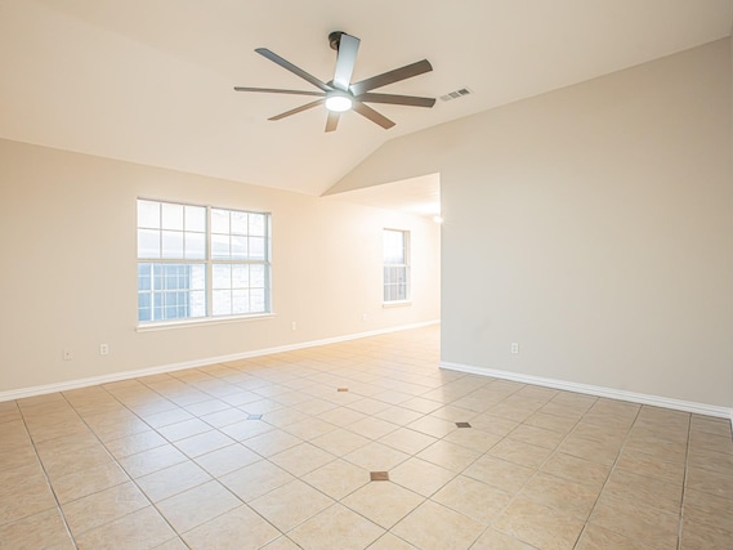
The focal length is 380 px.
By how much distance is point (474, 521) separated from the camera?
6.27 ft

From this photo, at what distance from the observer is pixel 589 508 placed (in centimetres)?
201

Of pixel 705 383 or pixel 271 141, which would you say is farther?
pixel 271 141

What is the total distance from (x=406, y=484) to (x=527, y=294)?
268cm

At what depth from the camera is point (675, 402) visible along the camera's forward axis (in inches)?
133

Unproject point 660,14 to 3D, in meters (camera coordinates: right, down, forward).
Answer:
(2.19, -1.95, 2.86)

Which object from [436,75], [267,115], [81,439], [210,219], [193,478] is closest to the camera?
[193,478]

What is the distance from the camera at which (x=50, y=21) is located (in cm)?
273

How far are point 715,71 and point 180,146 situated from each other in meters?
5.19

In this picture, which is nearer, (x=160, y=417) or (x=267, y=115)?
(x=160, y=417)

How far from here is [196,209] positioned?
516cm

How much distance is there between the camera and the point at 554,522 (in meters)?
1.90

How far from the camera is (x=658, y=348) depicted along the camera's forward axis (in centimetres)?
344

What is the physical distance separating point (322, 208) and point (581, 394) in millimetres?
4615

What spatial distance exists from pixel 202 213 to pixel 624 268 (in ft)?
16.4

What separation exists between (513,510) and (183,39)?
3.96 m

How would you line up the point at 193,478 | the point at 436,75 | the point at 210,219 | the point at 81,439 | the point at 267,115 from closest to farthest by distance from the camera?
the point at 193,478 → the point at 81,439 → the point at 436,75 → the point at 267,115 → the point at 210,219

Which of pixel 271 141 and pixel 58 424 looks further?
pixel 271 141

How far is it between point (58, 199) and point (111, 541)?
3.64m

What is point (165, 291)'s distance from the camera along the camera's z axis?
4.92m

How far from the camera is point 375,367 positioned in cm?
499

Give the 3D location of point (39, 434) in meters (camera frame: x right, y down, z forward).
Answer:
(-2.52, 1.23, 2.92)

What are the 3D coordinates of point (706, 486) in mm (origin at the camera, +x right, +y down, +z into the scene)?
(1946, 1209, 2200)
